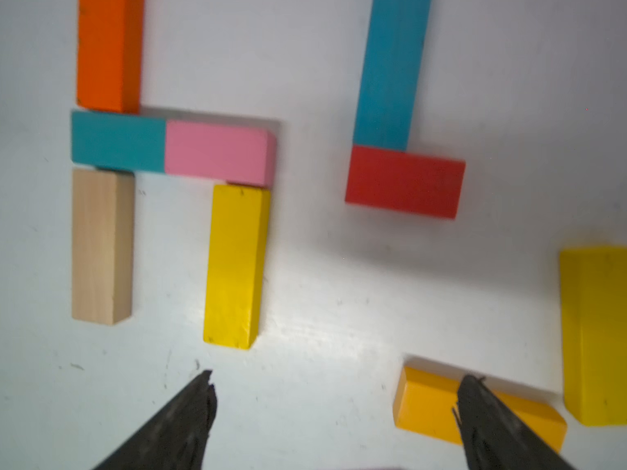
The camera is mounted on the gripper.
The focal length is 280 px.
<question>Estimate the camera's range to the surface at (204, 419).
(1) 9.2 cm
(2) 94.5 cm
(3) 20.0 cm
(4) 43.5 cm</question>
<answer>1</answer>
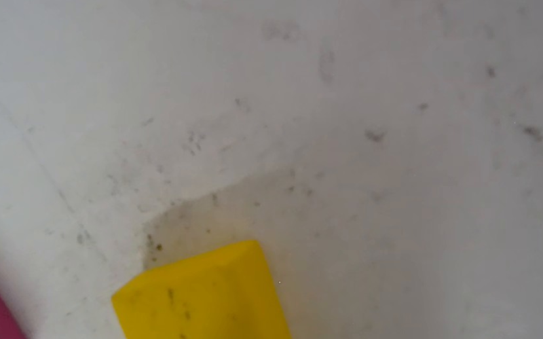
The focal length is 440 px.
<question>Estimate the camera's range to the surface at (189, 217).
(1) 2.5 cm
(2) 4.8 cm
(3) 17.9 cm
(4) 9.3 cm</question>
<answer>4</answer>
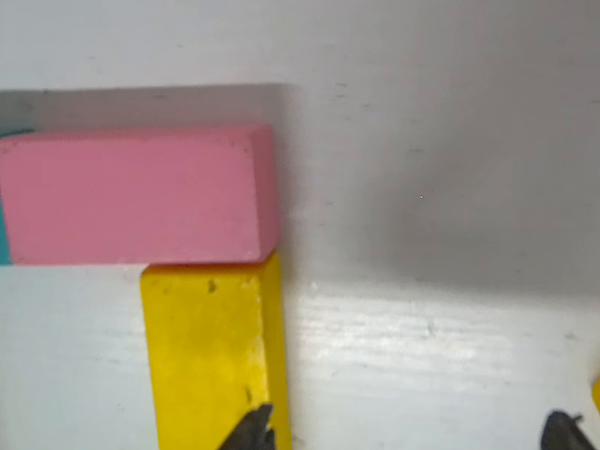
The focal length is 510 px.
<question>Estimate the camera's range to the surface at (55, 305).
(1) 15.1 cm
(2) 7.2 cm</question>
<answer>1</answer>
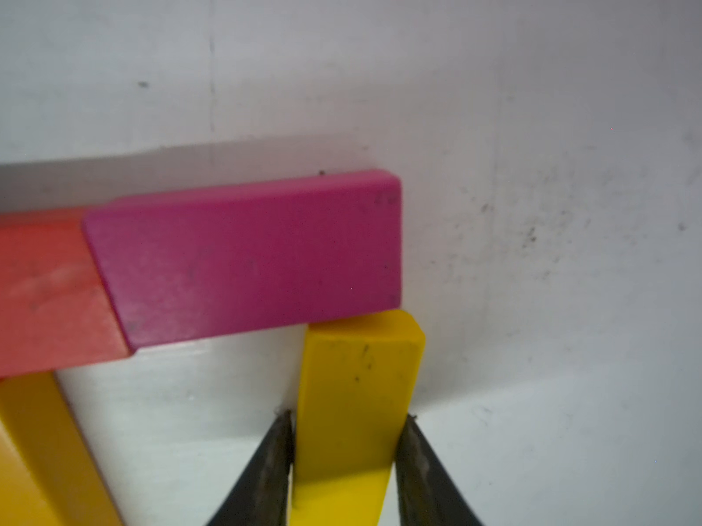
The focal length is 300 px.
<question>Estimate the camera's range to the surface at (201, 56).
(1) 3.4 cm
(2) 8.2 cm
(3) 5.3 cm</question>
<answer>3</answer>
